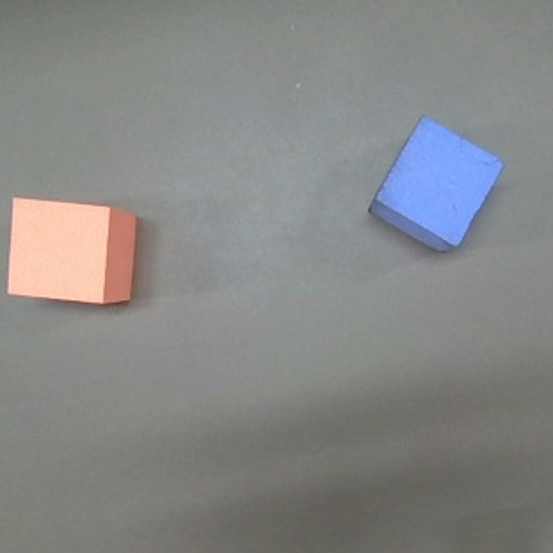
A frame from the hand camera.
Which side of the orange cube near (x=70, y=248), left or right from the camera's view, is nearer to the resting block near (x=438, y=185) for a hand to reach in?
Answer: right
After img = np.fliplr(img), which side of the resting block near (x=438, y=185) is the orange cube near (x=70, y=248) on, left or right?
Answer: right
